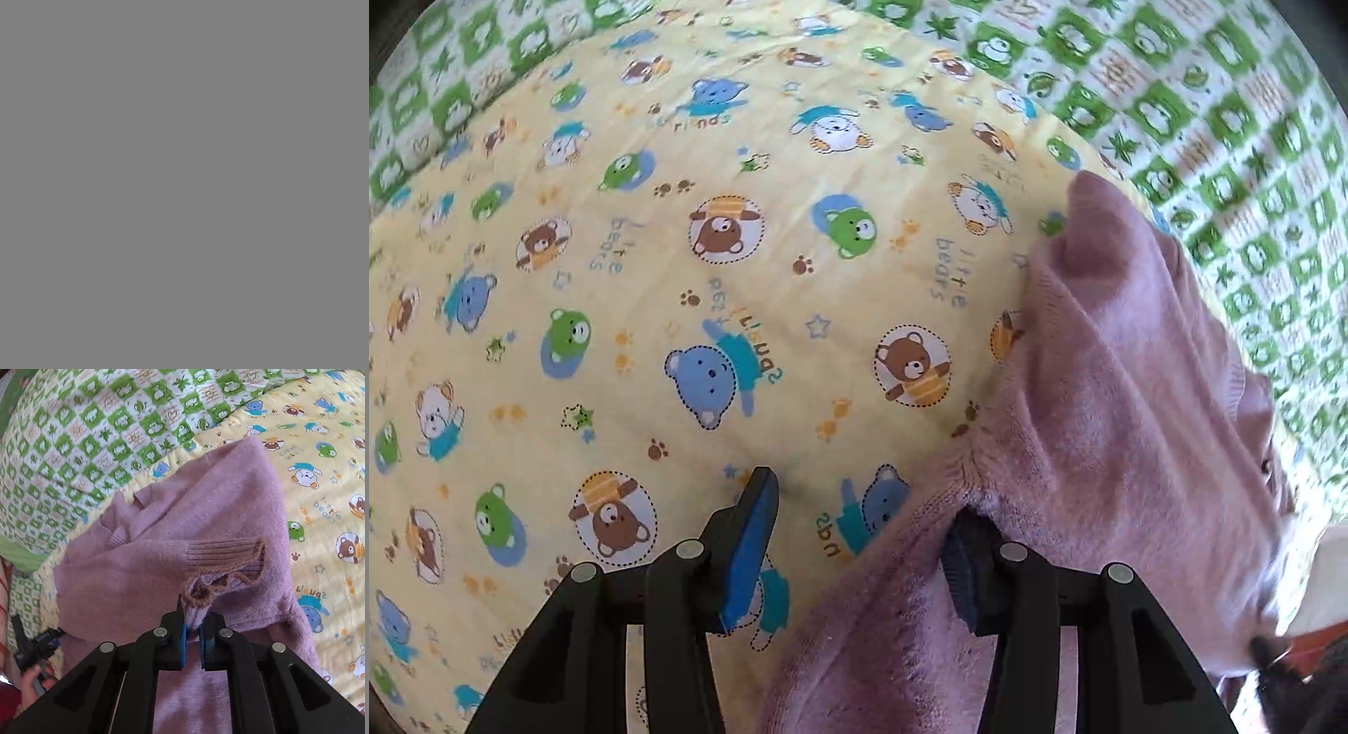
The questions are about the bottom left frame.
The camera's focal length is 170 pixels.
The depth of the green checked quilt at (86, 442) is two hundred forty millimetres.
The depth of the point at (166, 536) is one hundred seventy-three millimetres.
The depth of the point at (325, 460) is one hundred nineteen millimetres.
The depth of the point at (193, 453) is two hundred fifty-five millimetres.
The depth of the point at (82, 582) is two hundred fifty-eight millimetres.
